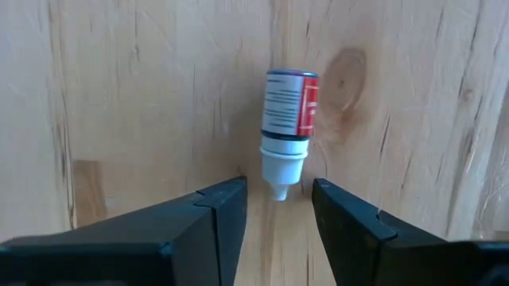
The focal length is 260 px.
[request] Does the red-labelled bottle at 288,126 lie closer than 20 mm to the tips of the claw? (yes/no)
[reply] no
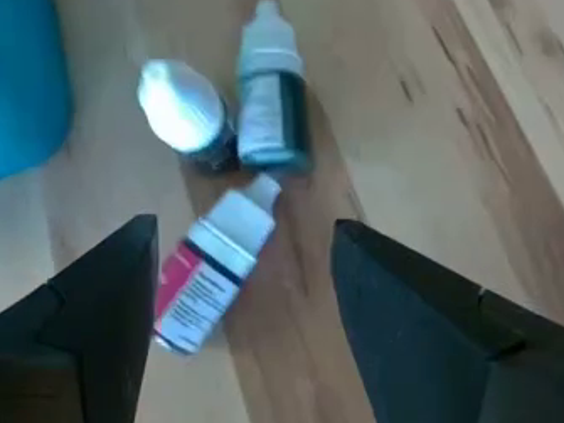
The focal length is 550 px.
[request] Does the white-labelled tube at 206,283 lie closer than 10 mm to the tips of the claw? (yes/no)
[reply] no
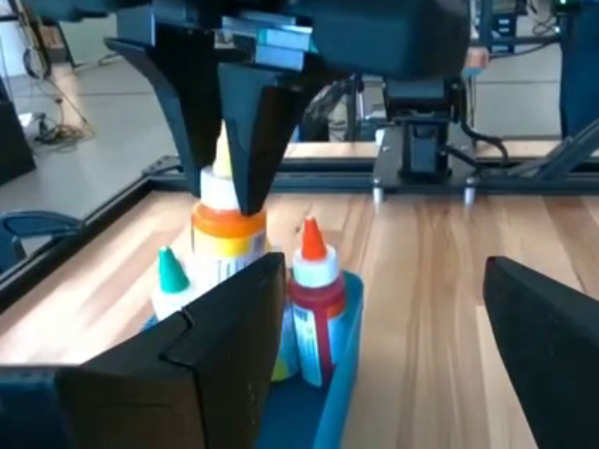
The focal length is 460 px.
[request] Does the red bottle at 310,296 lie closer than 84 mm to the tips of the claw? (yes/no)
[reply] no
